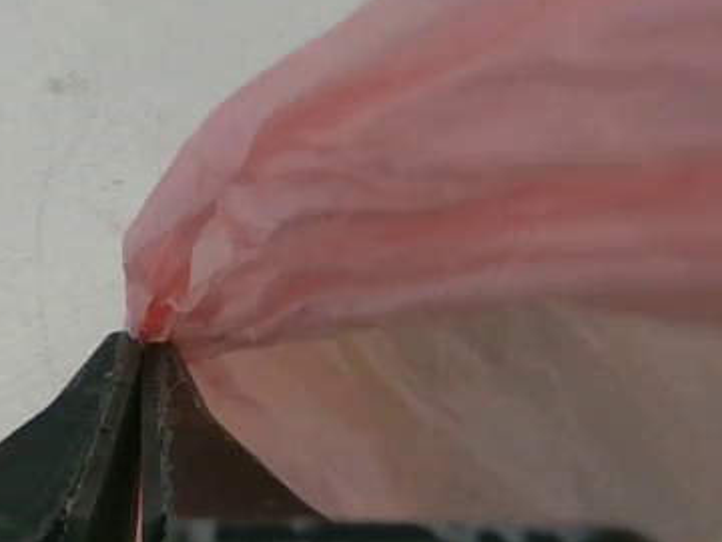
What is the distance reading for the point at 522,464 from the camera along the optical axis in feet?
1.121

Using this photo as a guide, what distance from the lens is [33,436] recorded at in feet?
0.306

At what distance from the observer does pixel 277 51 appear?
1.408 ft

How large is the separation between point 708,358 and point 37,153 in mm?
303

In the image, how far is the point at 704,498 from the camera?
1.150ft

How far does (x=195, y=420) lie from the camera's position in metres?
0.103

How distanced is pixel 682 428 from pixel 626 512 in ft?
0.125

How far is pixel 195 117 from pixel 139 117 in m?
0.028

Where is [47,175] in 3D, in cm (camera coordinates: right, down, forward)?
(-15.1, -4.6, 40.1)

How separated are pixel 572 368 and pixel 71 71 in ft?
0.900

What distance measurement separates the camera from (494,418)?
1.113ft

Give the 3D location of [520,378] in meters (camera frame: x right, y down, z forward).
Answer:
(0.057, 0.040, 0.343)

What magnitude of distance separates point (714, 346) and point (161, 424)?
0.301 meters

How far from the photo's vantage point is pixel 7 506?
0.240ft

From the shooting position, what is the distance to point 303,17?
17.20 inches

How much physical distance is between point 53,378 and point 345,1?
23.5 centimetres

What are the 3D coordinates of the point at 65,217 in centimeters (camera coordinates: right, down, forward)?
(-13.9, -2.5, 39.3)

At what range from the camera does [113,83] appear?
42.2 centimetres
